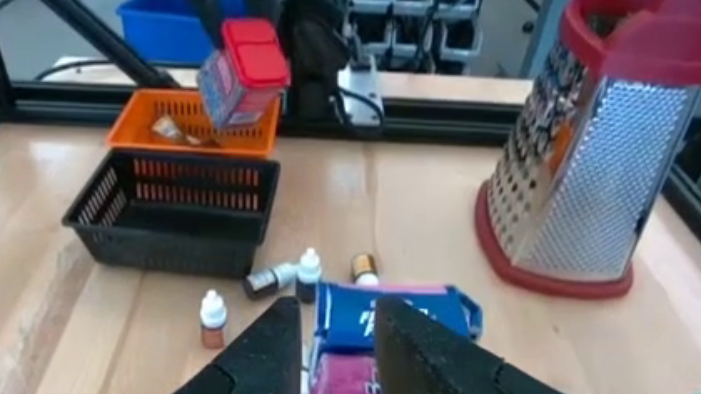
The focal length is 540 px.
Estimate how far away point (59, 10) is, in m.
0.539
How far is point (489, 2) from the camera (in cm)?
352.5
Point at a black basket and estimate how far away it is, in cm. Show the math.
Pixel: (167, 214)
Endpoints: (74, 203), (268, 221)
Size in pixels = sqrt((268 - 74)**2 + (221 - 203)**2) = 195 px
Actual size ~ 16.7 cm
Depth = focal length * actual size / size in pixels = 540 * 16.7 / 195 = 46.2 cm
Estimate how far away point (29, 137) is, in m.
0.607
